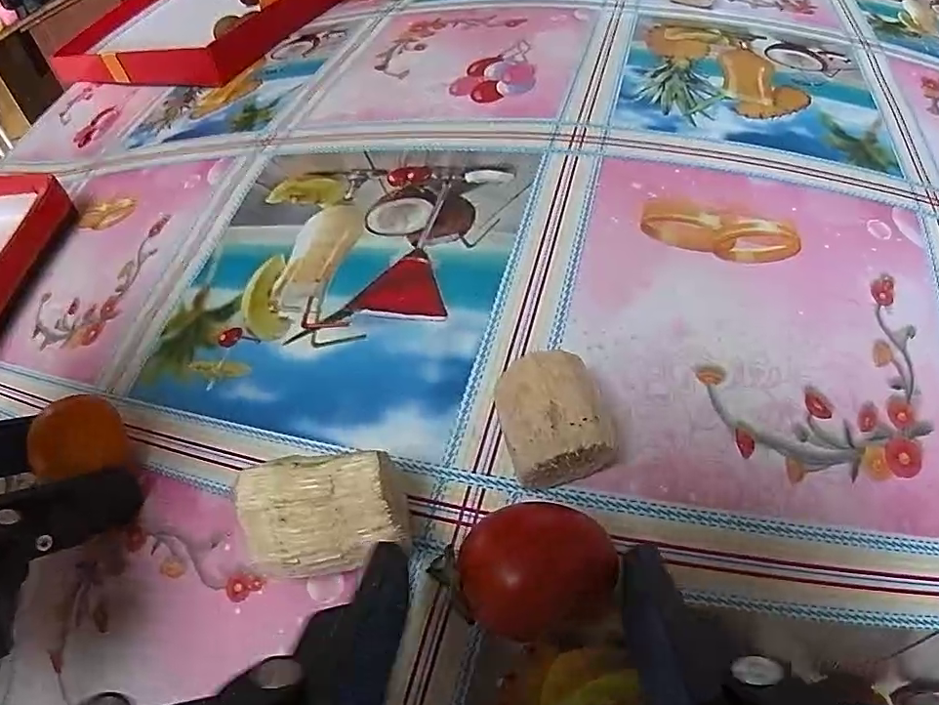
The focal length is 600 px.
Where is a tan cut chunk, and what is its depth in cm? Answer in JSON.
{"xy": [557, 430], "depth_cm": 13.0}
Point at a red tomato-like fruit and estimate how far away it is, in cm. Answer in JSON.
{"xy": [536, 566], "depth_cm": 11.1}
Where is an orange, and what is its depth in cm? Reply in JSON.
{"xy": [81, 434], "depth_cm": 14.4}
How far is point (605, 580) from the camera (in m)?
0.117
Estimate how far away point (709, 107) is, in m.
0.220
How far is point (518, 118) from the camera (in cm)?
22.7
